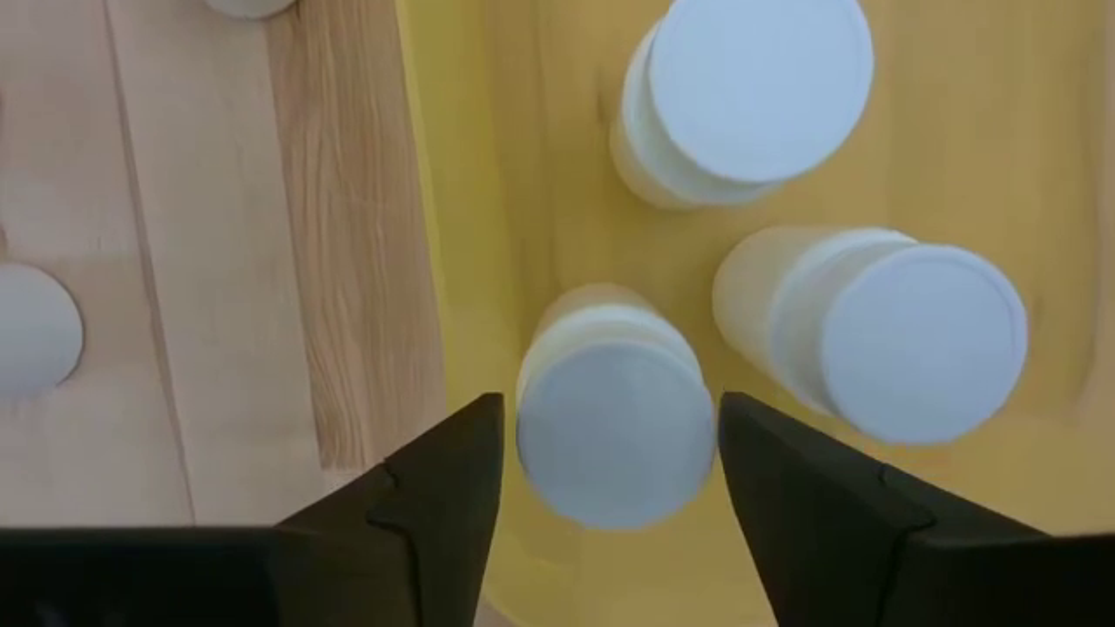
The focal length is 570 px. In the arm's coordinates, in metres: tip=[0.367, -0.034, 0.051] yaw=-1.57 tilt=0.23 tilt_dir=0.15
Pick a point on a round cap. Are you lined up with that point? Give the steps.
Round cap: pixel (760, 70)
Going straight down, the gripper lands at: (613, 412)
Gap right in the picture ≈ 0.022 m
Gap up in the picture ≈ 0.060 m
Picture right, in the arm's axes = (cos(yaw), sin(yaw)) = (cos(-1.57), sin(-1.57)) = (0.001, -1.000)
Picture up, in the arm's axes = (-sin(yaw), cos(yaw)) = (1.000, 0.001)
Move = gap right × picture right + gap up × picture up = 0.022 × (0.001, -1.000) + 0.060 × (1.000, 0.001) = (0.060, -0.022) m
New position = tip + move = (0.367, -0.034) + (0.060, -0.022) = (0.427, -0.056) m
Length of the move = √(0.060² + (-0.022)²) = 0.064 m
Lined up (within 0.02 m)? 0.064 ≥ 0.02, so no
